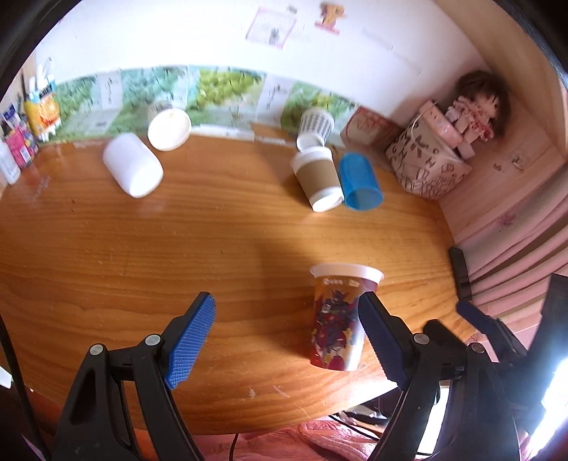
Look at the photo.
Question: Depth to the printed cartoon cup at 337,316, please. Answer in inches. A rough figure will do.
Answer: The distance from the camera to the printed cartoon cup at 337,316 is 8 inches.

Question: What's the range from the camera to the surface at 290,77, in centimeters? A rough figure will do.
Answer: The camera is separated from the surface at 290,77 by 35 centimeters.

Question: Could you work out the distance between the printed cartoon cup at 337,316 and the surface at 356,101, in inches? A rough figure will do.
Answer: The actual distance between the printed cartoon cup at 337,316 and the surface at 356,101 is close to 18 inches.

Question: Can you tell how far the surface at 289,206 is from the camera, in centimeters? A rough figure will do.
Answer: Looking through the camera, the surface at 289,206 is about 34 centimeters away.

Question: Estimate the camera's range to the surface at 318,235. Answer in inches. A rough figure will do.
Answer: The estimated depth of the surface at 318,235 from the camera is 13 inches.

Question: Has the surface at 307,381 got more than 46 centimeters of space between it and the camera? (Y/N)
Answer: N.

